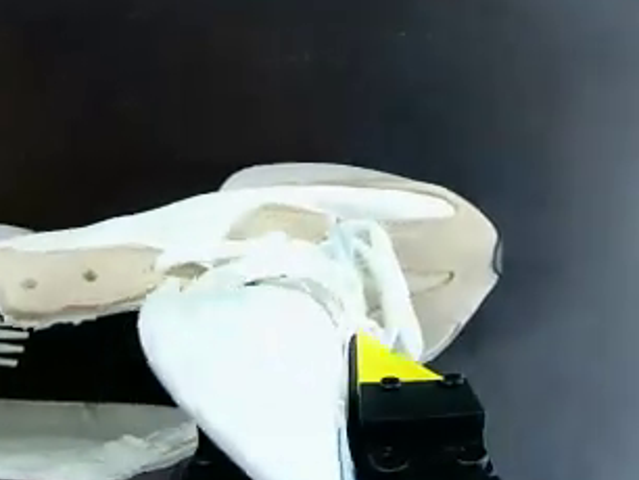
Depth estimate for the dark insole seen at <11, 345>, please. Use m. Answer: Roughly 0.143 m
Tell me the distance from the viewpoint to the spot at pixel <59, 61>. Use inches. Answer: Roughly 6.7 in
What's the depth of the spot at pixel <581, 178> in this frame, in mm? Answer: Roughly 268 mm
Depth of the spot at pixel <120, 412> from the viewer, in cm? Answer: Roughly 14.8 cm
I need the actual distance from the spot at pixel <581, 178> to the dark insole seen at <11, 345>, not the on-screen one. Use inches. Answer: Roughly 13.5 in
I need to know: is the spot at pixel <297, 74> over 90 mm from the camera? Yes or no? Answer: Yes
